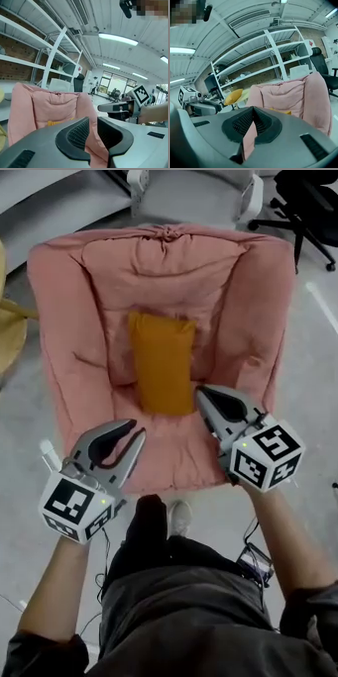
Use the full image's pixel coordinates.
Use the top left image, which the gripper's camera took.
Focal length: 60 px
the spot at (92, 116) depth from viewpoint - 47.7 cm.
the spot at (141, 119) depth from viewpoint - 12.4 cm.
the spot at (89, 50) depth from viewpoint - 340.8 cm.
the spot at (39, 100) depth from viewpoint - 33.0 cm.
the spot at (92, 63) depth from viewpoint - 439.2 cm.
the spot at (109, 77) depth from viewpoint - 468.7 cm.
